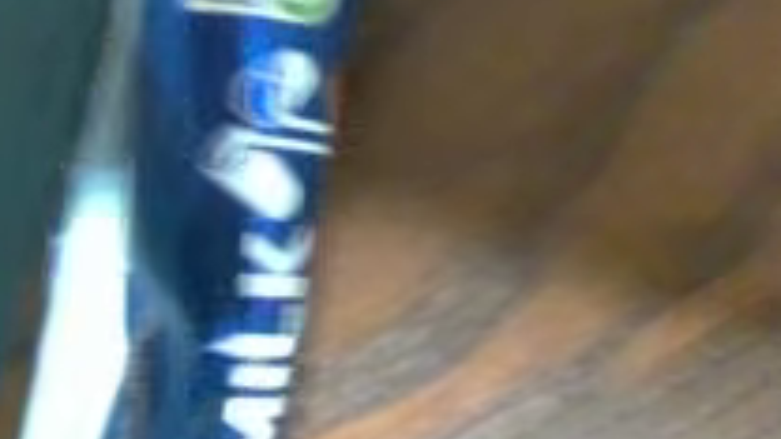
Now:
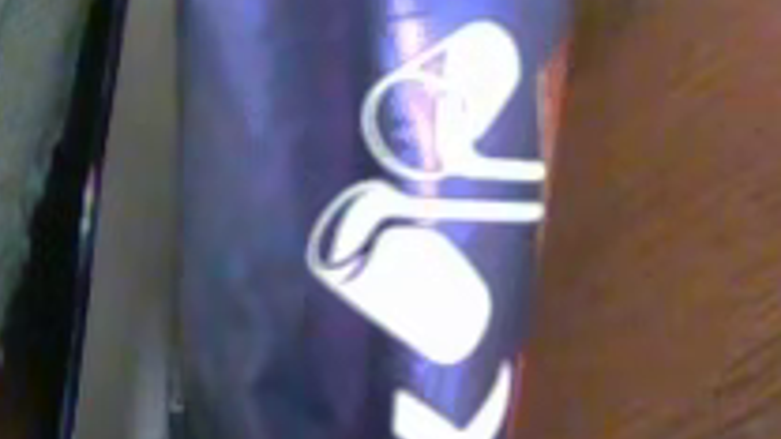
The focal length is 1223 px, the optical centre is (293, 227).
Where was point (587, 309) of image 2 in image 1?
[344, 234]
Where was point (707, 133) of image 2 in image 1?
[410, 134]
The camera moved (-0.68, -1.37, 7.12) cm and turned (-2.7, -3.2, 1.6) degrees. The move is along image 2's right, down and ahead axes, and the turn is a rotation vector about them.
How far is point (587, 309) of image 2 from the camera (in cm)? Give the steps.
Same point in image 1: (344, 234)
Lens distortion: small
Without the rotation = (344, 234) rotated by (2.7, 3.2, -1.6) degrees = (412, 174)
Shift in x = 412 − 587 = -175 px
Pixels from centre = 412 − 293 = 119 px
Depth = (focal length × move right − pixels from centre × move ahead) ÷ shift = (1223 × (-0.68) − 119 × 7.12) ÷ (-175) = (-831.64 − 847.28) ÷ (-175) = -1678.92 ÷ (-175) = 9.6 cm
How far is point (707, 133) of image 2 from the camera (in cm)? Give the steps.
Same point in image 1: (410, 134)
Lens distortion: small
Without the rotation = (410, 134) rotated by (2.7, 3.2, -1.6) degrees = (477, 71)
Shift in x = 477 − 707 = -230 px
Pixels from centre = 477 − 293 = 184 px
Depth = (focal length × move right − pixels from centre × move ahead) ÷ shift = (1223 × (-0.68) − 184 × 7.12) ÷ (-230) = (-831.64 − 1310.08) ÷ (-230) = -2141.72 ÷ (-230) = 9.3 cm
